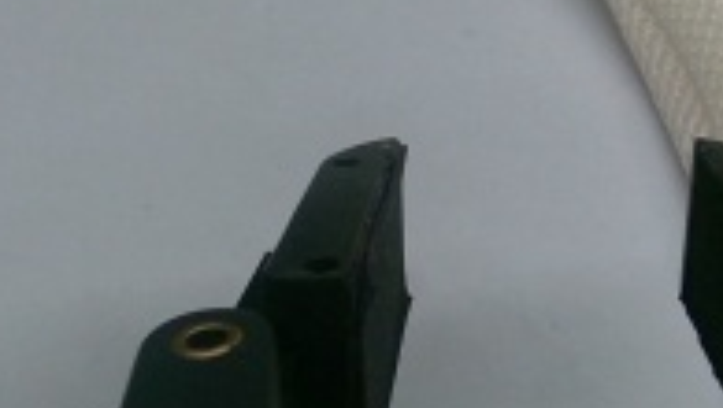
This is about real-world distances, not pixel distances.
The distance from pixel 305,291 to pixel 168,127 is 121 mm.
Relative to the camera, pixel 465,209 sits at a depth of 178 mm.
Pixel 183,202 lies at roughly 176 mm from the camera.
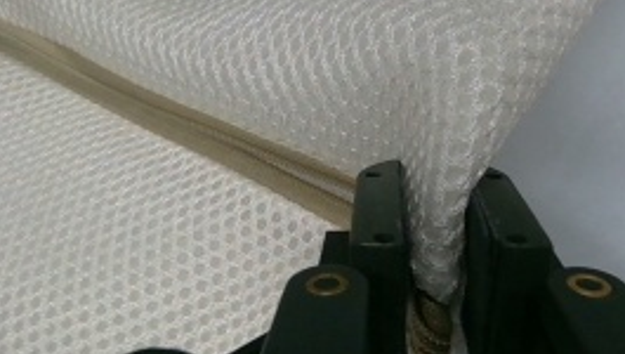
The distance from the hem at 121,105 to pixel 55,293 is 65 mm.
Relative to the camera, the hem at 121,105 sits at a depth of 181 mm.
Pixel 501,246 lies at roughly 71 mm from the camera.
